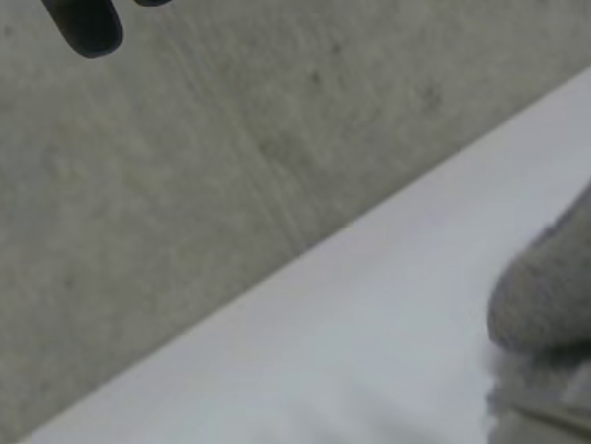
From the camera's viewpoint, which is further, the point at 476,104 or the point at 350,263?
the point at 476,104

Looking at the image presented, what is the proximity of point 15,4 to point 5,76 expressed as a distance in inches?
2.52

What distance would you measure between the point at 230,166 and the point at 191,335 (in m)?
0.169

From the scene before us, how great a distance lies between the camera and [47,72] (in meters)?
0.606

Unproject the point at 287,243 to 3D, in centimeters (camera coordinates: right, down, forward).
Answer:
(-0.8, 2.2, 68.7)

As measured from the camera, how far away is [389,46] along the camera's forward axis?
707 millimetres

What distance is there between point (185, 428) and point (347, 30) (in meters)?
0.431

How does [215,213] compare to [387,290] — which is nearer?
[387,290]

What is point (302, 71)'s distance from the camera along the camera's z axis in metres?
0.679

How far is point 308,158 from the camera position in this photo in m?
0.688

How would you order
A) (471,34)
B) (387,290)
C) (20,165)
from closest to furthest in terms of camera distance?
(387,290) < (20,165) < (471,34)

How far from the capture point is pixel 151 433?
0.491 metres

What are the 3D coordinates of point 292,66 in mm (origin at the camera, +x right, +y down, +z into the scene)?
(-3, -160, 675)

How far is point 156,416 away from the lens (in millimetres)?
513

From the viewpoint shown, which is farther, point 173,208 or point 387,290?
point 173,208

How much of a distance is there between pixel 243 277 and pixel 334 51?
9.98 inches

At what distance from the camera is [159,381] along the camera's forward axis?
1.885ft

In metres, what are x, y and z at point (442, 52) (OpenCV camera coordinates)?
(0.167, -0.192, 0.728)

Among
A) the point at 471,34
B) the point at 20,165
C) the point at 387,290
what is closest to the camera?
the point at 387,290

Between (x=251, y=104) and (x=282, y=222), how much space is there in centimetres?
12.3

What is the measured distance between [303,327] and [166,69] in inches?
11.35

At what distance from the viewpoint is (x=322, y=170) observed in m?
0.693

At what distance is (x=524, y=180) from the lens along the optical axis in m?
0.558
